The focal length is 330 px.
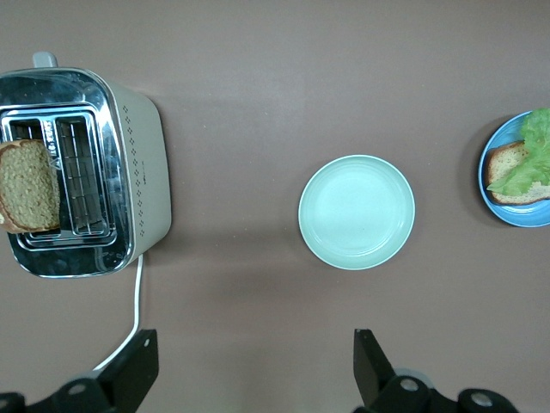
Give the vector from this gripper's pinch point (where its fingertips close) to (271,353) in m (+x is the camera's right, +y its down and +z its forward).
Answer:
(-0.001, 0.208, 0.463)

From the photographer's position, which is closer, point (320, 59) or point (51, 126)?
point (51, 126)

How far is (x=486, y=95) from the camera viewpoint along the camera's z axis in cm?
55.7

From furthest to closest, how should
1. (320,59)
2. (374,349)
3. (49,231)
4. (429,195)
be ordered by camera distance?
1. (429,195)
2. (320,59)
3. (49,231)
4. (374,349)

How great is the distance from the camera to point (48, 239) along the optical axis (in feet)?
1.312

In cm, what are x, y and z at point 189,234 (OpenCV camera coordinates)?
(-15.6, 4.3, 59.0)

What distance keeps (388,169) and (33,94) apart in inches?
19.78

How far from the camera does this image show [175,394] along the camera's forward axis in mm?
639

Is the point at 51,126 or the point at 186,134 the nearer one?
the point at 51,126

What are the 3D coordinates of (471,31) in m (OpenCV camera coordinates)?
(0.317, -0.293, 0.541)

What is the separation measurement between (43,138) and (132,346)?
35.8 centimetres

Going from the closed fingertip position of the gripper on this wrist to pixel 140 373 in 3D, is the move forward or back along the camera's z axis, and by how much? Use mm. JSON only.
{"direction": "back", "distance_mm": 32}

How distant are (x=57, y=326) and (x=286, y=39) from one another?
65.5 cm

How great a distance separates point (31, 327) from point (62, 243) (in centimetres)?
33.7

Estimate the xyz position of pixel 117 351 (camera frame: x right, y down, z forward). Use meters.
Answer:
(-0.300, 0.264, 0.618)

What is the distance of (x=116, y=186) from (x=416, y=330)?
1.863ft

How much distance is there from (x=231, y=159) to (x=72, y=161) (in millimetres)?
241

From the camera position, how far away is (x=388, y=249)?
585 mm

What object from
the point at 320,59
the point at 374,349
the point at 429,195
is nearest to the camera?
the point at 374,349

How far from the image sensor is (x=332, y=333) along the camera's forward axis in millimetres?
622

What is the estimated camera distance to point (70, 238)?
0.402m

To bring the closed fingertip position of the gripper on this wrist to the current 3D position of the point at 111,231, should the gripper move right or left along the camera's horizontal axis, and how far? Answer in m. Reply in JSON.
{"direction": "left", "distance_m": 0.192}

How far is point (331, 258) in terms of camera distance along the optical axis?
58.6 centimetres

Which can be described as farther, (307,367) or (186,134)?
(307,367)

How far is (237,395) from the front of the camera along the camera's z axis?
641 millimetres

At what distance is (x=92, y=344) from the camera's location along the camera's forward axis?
61.9 cm

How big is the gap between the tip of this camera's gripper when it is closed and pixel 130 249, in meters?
0.302
